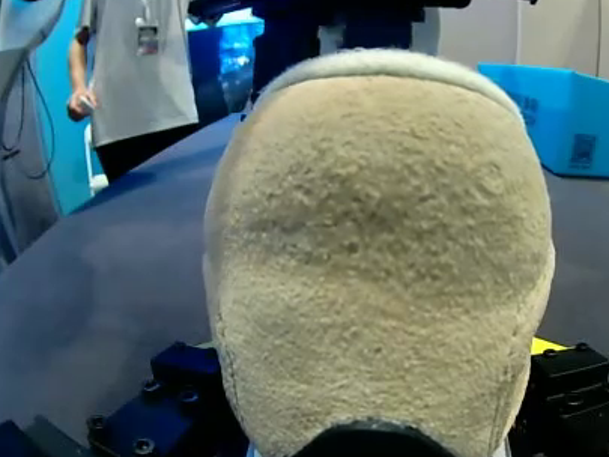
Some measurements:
[INFO] the spot at pixel (572,182) depth from viewpoint: 283 mm.
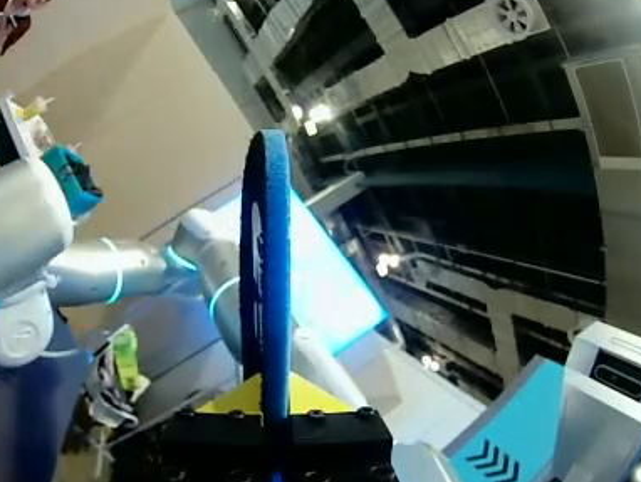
[INFO] the spot at pixel (173,31) depth from viewpoint: 2101 mm.
